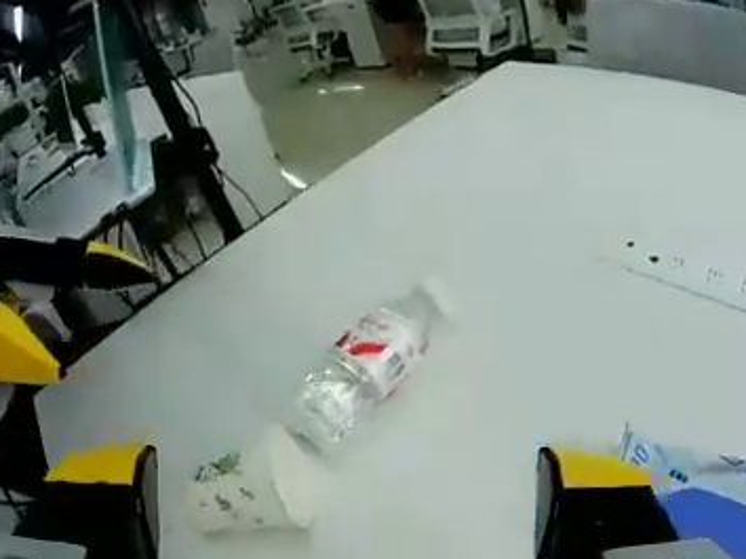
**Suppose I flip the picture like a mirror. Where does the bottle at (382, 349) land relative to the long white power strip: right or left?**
Right.

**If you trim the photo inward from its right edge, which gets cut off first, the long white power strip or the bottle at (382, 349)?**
The long white power strip.

